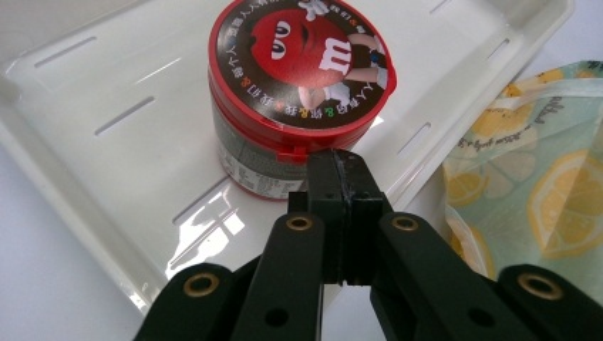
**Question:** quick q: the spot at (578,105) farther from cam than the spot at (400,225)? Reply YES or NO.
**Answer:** YES

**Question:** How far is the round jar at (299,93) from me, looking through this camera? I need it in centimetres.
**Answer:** approx. 10.8 centimeters

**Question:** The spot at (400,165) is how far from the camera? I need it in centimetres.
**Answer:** approx. 18.2 centimeters

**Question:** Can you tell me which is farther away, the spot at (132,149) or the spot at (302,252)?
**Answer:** the spot at (132,149)

